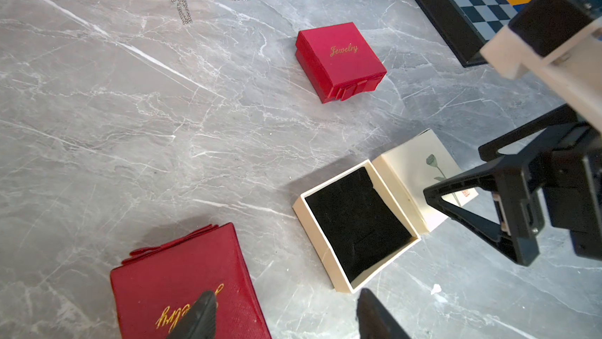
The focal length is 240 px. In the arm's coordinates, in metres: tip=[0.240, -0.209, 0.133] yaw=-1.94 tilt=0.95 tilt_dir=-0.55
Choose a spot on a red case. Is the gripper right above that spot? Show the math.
Red case: at (176, 282)
Going straight down, the gripper lands at: (259, 297)
Error right in the image ≈ -0.058 m
Error up in the image ≈ 0.010 m
Image right, in the arm's axes = (cos(yaw), sin(yaw)) = (cos(-1.94), sin(-1.94)) = (-0.361, -0.933)
Image up, in the arm's axes = (-sin(yaw), cos(yaw)) = (0.933, -0.361)
Move = error right × image right + error up × image up = -0.058 × (-0.361, -0.933) + 0.010 × (0.933, -0.361) = (0.030, 0.051) m
New position = tip + move = (0.240, -0.209) + (0.030, 0.051) = (0.270, -0.158) m
Distance to move = √(0.030² + 0.051²) = 0.059 m
Lined up (within 0.02 m)? 0.059 ≥ 0.02, so no
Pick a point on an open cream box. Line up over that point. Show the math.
Open cream box: at (318, 238)
Going straight down, the gripper lands at: (259, 297)
Error right in the image ≈ 0.052 m
Error up in the image ≈ 0.044 m
Image right, in the arm's axes = (cos(yaw), sin(yaw)) = (cos(-1.94), sin(-1.94)) = (-0.361, -0.933)
Image up, in the arm's axes = (-sin(yaw), cos(yaw)) = (0.933, -0.361)
Move = error right × image right + error up × image up = 0.052 × (-0.361, -0.933) + 0.044 × (0.933, -0.361) = (0.022, -0.064) m
New position = tip + move = (0.240, -0.209) + (0.022, -0.064) = (0.262, -0.273) m
Distance to move = √(0.022² + (-0.064)²) = 0.068 m
Lined up to begin with (within 0.02 m)? 0.068 ≥ 0.02, so no
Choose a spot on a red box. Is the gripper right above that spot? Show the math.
Red box: at (341, 57)
Going straight down, the gripper lands at: (259, 297)
Error right in the image ≈ 0.085 m
Error up in the image ≈ 0.240 m
Image right, in the arm's axes = (cos(yaw), sin(yaw)) = (cos(-1.94), sin(-1.94)) = (-0.361, -0.933)
Image up, in the arm's axes = (-sin(yaw), cos(yaw)) = (0.933, -0.361)
Move = error right × image right + error up × image up = 0.085 × (-0.361, -0.933) + 0.240 × (0.933, -0.361) = (0.193, -0.166) m
New position = tip + move = (0.240, -0.209) + (0.193, -0.166) = (0.433, -0.375) m
Distance to move = √(0.193² + (-0.166)²) = 0.255 m
Lined up (within 0.02 m)? 0.255 ≥ 0.02, so no
